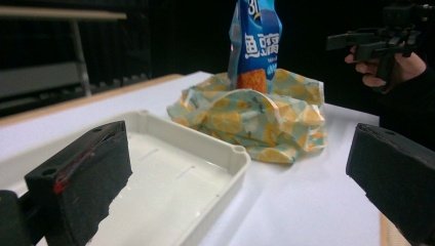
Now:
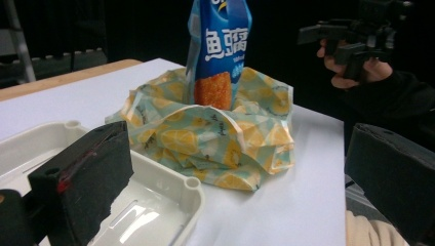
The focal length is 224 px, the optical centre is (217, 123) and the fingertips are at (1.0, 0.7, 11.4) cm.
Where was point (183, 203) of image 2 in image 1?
[231, 168]
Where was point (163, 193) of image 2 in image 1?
[214, 162]
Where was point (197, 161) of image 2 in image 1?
[241, 139]
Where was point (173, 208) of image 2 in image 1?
[223, 173]
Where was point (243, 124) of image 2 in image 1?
[279, 103]
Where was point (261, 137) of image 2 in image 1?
[294, 115]
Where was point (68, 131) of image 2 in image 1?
[140, 117]
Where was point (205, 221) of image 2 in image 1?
[250, 182]
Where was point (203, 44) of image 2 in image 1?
[243, 45]
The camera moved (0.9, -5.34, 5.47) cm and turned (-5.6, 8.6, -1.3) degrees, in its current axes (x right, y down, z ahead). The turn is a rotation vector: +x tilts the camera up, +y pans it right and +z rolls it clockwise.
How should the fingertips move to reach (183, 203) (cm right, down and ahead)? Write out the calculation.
In image 1: (231, 168)
Lens distortion: small
Without the rotation = (231, 168) rotated by (5.6, -8.6, 1.3) degrees = (197, 146)
Shift in y = 146 - 203 = -57 px
Pixels from centre = 146 - 123 = 23 px
Depth = (focal length * move down - pixels from centre * move ahead) / shift = (224 * (-5.34) - 23 * 5.47) / (-57) = (-1196.16 - 125.81) / (-57) = -1321.97 / (-57) = 23.2 cm
Right of the camera = (x - centre x) * depth / focal length = (183 - 217) * 23.2 / 224 = -3.5 cm
Down from the camera = (y - centre y) * depth / focal length = (203 - 123) * 23.2 / 224 = 8.3 cm
Offset = (right, down, depth) - fingertips = (-3.5, 8.3, 23.2) - (1.0, 0.7, 11.4) = (-4.5, 7.6, 11.8) cm
Between the fingers? no
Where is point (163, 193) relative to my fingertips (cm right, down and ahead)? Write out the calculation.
In image 1: (214, 162)
Lens distortion: small
Without the rotation = (214, 162) rotated by (5.6, -8.6, 1.3) degrees = (180, 140)
Shift in y = 140 - 193 = -53 px
Pixels from centre = 140 - 123 = 17 px
Depth = (focal length * move down - pixels from centre * move ahead) / shift = (224 * (-5.34) - 17 * 5.47) / (-53) = (-1196.16 - 92.99) / (-53) = -1289.15 / (-53) = 24.3 cm
Right of the camera = (x - centre x) * depth / focal length = (163 - 217) * 24.3 / 224 = -5.9 cm
Down from the camera = (y - centre y) * depth / focal length = (193 - 123) * 24.3 / 224 = 7.6 cm
Offset = (right, down, depth) - fingertips = (-5.9, 7.6, 24.3) - (1.0, 0.7, 11.4) = (-6.9, 6.9, 12.9) cm
Between the fingers? no
